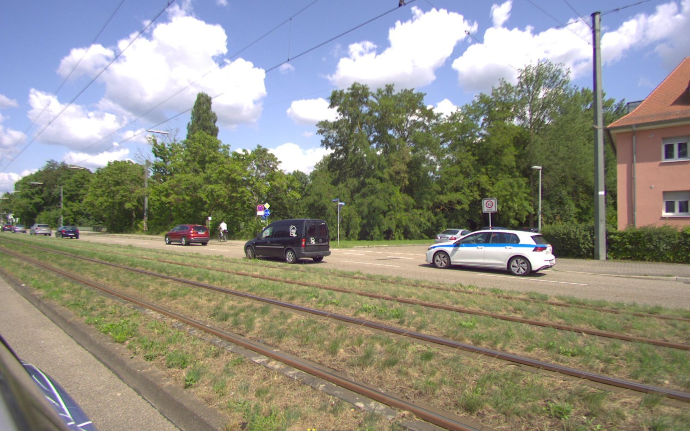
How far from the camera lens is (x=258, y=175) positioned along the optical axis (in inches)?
1403

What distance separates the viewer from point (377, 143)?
132 ft

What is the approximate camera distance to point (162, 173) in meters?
48.8

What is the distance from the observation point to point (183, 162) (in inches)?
1606

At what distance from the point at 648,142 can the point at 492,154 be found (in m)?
26.2

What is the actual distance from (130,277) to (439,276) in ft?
26.6

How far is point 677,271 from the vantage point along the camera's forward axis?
1166cm

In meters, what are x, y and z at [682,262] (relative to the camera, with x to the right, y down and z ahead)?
(13.19, 1.80, 13.78)

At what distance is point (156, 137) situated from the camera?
153ft

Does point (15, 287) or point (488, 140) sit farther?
point (488, 140)

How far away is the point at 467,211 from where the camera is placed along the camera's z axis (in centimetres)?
4666

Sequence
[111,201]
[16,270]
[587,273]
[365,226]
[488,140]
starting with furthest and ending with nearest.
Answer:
[111,201]
[488,140]
[365,226]
[587,273]
[16,270]

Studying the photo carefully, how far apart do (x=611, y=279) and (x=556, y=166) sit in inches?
1523

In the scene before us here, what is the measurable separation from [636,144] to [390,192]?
21.4 meters

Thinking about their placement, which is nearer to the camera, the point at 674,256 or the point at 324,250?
the point at 324,250

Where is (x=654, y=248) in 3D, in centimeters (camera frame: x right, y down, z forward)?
(1274, 134, 1452)

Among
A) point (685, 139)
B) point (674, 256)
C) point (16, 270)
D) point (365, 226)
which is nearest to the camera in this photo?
point (16, 270)

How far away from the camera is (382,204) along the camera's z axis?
34.5 meters

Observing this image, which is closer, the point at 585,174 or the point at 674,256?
the point at 674,256

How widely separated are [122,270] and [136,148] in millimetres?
44953

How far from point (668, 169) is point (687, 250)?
7.55 metres

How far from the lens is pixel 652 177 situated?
1951 centimetres

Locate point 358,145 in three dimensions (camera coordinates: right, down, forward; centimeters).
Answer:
(190, -679, 3628)
